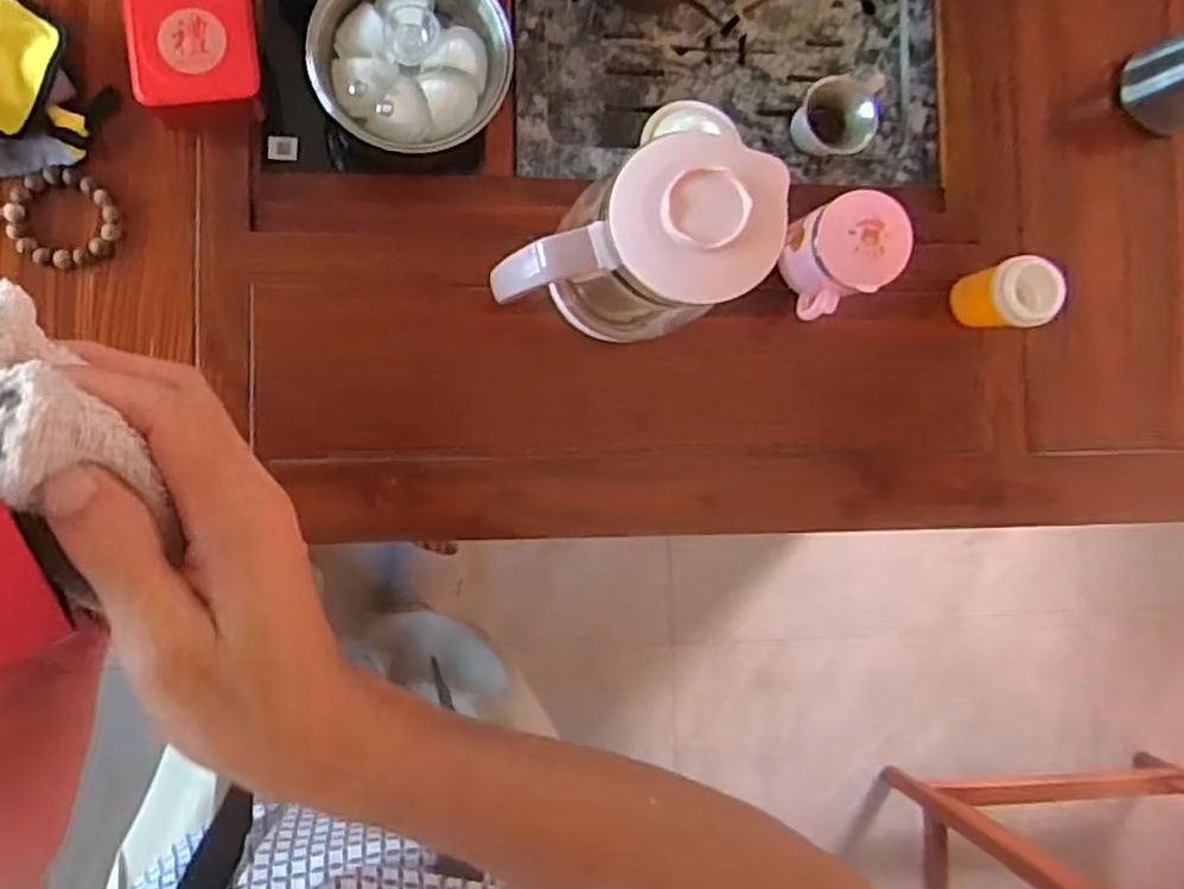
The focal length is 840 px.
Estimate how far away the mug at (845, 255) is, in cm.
71.8
